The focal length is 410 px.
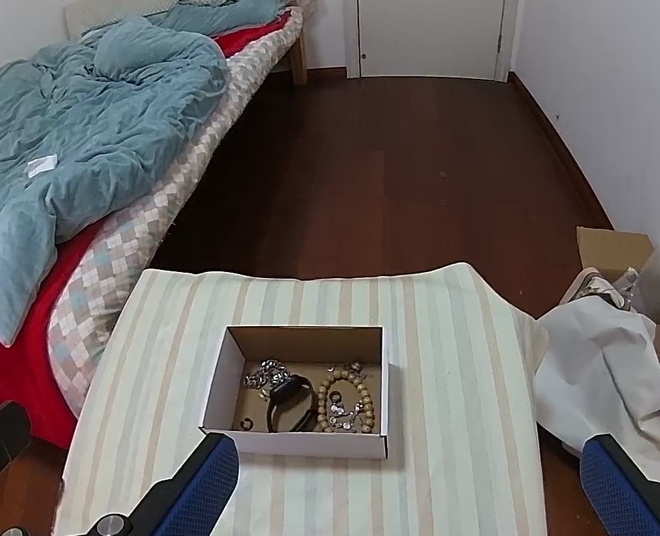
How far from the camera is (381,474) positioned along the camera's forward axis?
0.374 m

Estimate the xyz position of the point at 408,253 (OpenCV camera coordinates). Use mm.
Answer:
(230, -44, 1207)

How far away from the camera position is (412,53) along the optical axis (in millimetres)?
2111

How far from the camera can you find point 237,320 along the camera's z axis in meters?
0.538

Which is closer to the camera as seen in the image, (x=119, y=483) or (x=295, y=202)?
(x=119, y=483)

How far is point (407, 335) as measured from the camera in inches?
19.15

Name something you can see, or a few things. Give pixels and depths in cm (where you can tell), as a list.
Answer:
- black band [291,405]
- striped cloth [385,520]: 34.0 cm
- wooden bead bracelet [368,404]
- small white cardboard box [221,380]: 41.8 cm
- silver chain [269,375]

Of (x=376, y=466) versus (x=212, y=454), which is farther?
(x=376, y=466)

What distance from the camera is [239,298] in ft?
1.849

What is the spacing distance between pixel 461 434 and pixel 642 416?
0.454m

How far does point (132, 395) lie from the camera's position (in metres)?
0.476

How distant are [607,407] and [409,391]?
491 mm

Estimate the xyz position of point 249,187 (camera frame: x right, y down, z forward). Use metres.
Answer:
(-0.311, -0.308, 1.540)

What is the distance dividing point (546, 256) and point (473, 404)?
918 mm

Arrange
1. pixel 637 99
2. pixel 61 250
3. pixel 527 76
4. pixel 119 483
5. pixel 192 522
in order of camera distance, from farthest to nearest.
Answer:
pixel 527 76 → pixel 637 99 → pixel 61 250 → pixel 119 483 → pixel 192 522

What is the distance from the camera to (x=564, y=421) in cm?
68.3

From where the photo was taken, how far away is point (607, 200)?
1122 millimetres

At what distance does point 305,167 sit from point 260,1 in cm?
94.8
